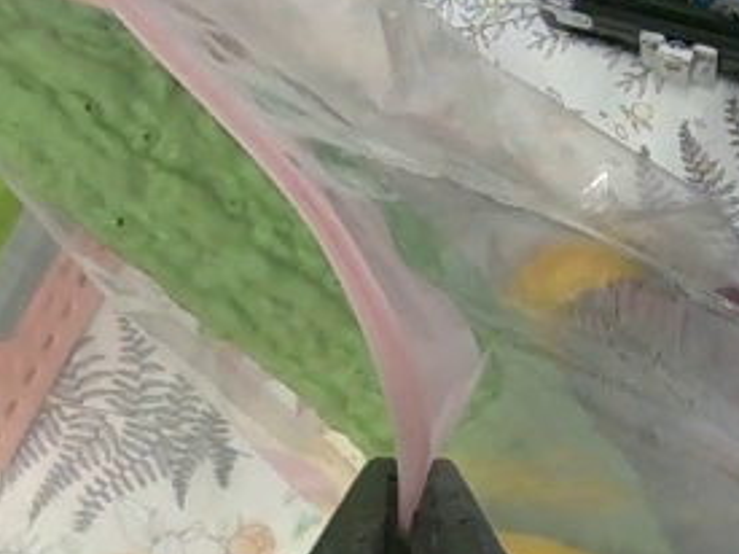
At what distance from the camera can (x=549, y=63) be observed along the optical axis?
458mm

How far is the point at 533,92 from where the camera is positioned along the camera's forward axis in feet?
1.40

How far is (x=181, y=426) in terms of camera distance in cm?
46.4

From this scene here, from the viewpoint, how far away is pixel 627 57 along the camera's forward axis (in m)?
0.45

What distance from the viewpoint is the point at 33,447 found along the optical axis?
47.9cm

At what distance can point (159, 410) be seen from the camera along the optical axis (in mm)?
468
